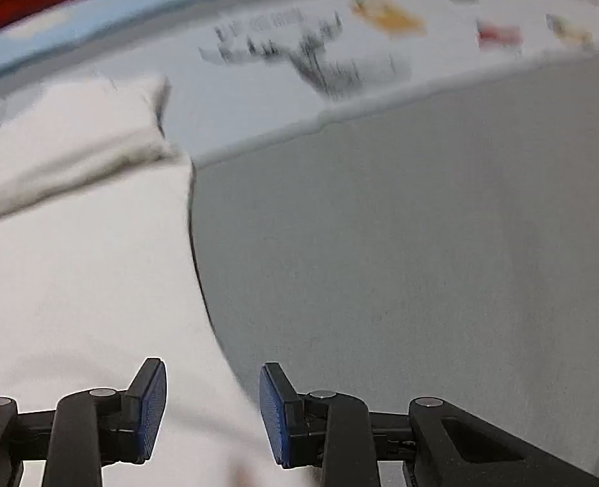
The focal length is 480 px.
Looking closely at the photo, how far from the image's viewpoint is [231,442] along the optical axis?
22.9 centimetres

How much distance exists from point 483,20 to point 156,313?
1.822 feet

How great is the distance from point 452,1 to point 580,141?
1.109 ft

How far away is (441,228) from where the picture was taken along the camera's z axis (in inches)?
12.77

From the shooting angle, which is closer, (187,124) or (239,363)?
(239,363)

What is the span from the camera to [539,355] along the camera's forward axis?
25.3cm

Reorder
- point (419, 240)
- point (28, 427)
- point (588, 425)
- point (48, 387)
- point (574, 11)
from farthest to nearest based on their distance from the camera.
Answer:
point (574, 11) > point (419, 240) > point (48, 387) > point (588, 425) > point (28, 427)

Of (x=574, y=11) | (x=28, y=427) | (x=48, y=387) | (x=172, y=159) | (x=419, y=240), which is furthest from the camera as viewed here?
(x=574, y=11)

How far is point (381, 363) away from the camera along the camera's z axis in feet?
0.850

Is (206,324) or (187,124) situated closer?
(206,324)

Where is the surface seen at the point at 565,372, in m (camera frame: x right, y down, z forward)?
(0.159, 0.072, 0.244)

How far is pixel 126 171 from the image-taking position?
0.386 meters

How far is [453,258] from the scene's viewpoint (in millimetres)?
306

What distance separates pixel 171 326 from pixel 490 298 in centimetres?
19.8

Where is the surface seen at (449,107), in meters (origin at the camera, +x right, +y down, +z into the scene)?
(0.144, -0.126, 0.423)

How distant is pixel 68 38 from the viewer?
632 millimetres

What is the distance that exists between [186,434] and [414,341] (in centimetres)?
13.6

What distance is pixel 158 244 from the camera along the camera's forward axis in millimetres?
327

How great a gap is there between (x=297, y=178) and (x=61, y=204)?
0.646 feet

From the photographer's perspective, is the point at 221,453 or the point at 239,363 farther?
the point at 239,363

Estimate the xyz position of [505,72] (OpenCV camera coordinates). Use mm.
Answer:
(230, -182, 465)

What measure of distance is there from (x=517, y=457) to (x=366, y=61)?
48.1 cm

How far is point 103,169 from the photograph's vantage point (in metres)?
0.383
